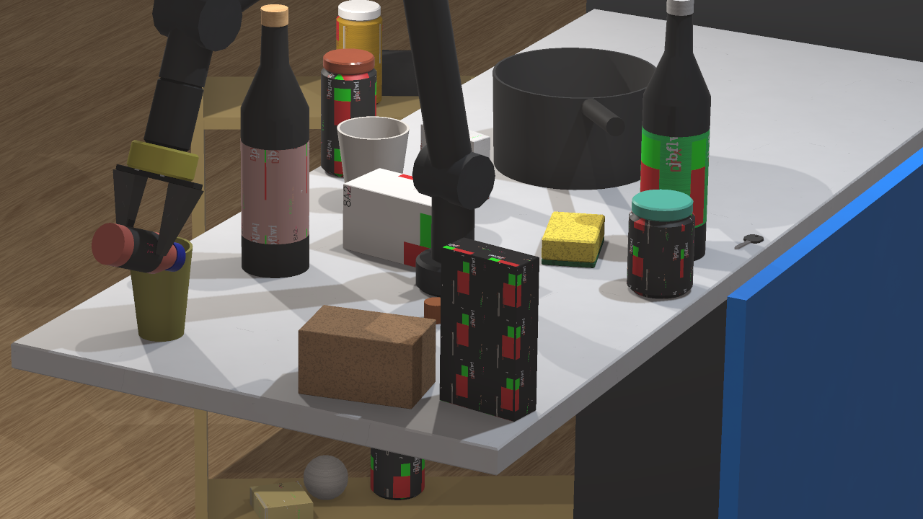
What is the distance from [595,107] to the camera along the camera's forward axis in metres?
4.529

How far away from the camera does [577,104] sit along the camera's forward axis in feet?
15.076

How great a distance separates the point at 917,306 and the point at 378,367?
0.592 meters

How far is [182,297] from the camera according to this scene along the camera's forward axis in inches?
163.56

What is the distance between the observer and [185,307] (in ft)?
13.677

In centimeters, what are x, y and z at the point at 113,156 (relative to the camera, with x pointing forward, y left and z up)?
(735.4, 65.3, 19.4)

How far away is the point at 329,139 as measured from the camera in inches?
183.18

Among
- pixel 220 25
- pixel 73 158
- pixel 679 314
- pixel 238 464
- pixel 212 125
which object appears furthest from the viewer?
pixel 73 158

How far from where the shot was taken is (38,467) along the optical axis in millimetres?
5982

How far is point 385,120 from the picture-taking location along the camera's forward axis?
4.576m

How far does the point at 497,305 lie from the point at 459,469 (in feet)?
6.809

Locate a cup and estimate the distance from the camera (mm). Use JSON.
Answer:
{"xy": [162, 300], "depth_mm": 4141}

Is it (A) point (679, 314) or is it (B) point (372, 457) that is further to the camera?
(B) point (372, 457)

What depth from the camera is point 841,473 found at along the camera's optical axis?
403.1 cm

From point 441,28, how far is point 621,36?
3.506 feet

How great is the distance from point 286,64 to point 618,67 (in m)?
0.612

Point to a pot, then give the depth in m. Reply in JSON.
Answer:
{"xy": [570, 117], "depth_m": 4.602}

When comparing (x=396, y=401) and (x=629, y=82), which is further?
(x=629, y=82)

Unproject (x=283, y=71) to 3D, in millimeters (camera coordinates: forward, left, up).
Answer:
(4287, 195, 206)
